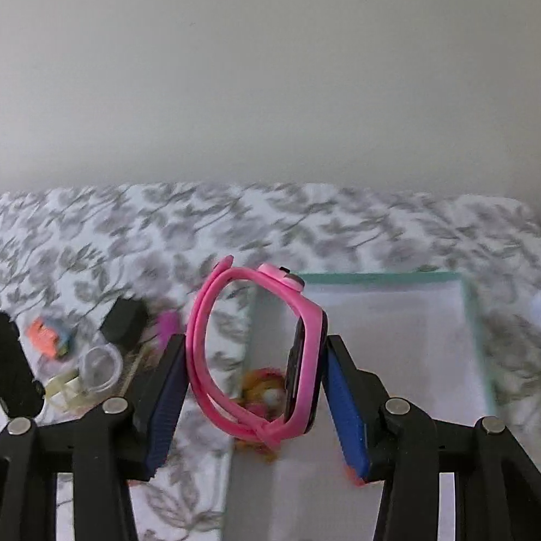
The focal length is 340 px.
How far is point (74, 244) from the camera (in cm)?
47.4
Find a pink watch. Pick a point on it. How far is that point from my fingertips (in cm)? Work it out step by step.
Where the fingertips would meet: pixel (254, 346), depth ~ 12.9 cm
Pink watch: pixel (314, 318), depth ~ 10.9 cm
Ahead = object depth - fingertip depth = 10.9 - 12.9 = -2.0 cm
Right of the fingertips ~ 2.0 cm
Down from the fingertips ~ -1.5 cm
Distance = sqrt(ahead**2 + right**2 + down**2) = sqrt((-2.0)**2 + 2.0**2 + (-1.5)**2) = 3.2 cm
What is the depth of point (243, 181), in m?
0.520
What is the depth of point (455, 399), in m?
0.251
